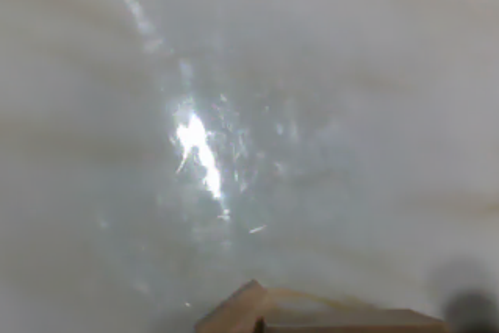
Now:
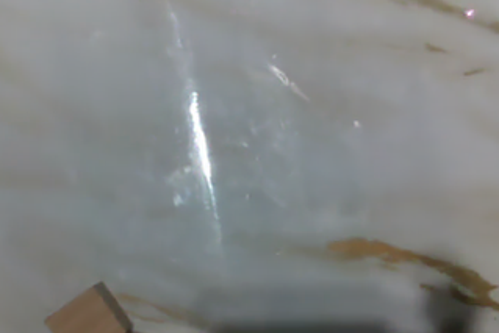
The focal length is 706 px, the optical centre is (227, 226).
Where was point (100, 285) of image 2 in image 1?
[252, 284]
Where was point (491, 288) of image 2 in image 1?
out of view
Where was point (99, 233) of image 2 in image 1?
[237, 214]
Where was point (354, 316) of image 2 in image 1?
out of view
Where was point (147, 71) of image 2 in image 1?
out of view
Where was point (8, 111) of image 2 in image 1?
[104, 67]
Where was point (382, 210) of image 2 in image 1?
out of view
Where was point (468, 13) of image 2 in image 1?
out of view
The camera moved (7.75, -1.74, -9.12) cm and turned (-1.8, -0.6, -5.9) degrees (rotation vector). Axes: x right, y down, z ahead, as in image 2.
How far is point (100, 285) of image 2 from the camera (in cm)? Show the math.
In image 1: (252, 284)
Lens distortion: small
Without the rotation = (252, 284) rotated by (1.8, 0.6, 5.9) degrees = (254, 264)
Disparity in x = 254 - 100 = 154 px
Pixels from centre = 254 - 227 = 27 px
Depth = (focal length * move right - pixels from centre * move ahead) / disparity = (706 * 7.75 - 27 * (-9.12)) / 154 = (5471.5 - (-246.24)) / 154 = 5717.74 / 154 = 37.1 cm
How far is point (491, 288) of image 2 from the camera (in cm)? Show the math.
In image 1: out of view, so can't triangulate
Depth: about 38.6 cm
